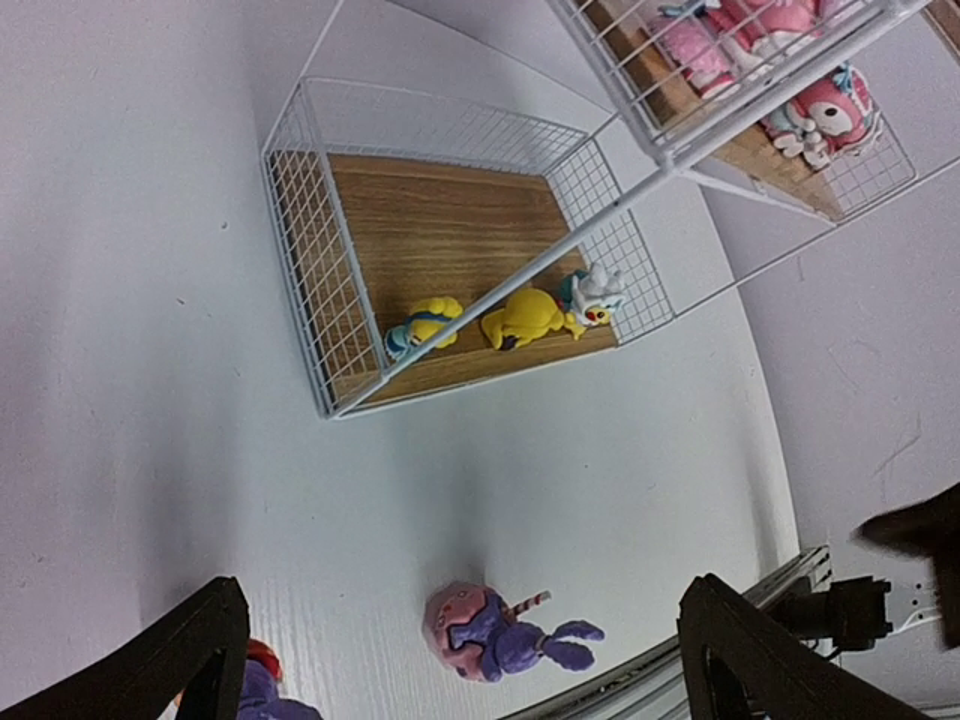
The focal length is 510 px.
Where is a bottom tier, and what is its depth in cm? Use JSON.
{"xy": [438, 228], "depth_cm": 38.9}
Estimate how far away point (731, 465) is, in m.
0.554
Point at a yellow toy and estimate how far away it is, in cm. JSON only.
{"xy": [531, 314], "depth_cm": 34.3}
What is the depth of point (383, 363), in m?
0.234
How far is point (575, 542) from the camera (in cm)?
37.1
